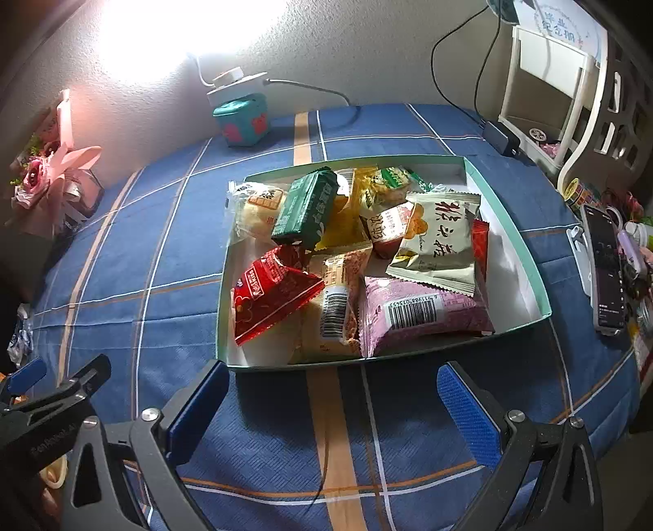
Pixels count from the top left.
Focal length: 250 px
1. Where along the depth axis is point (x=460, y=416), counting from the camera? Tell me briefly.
Roughly 8.1 cm from the viewpoint.
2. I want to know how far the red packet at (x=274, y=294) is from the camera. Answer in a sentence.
The depth is 16.5 cm.
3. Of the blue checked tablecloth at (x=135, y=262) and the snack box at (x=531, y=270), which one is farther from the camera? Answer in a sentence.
It's the blue checked tablecloth.
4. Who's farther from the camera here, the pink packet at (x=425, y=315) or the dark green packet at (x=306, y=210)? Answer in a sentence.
The dark green packet, it's more distant.
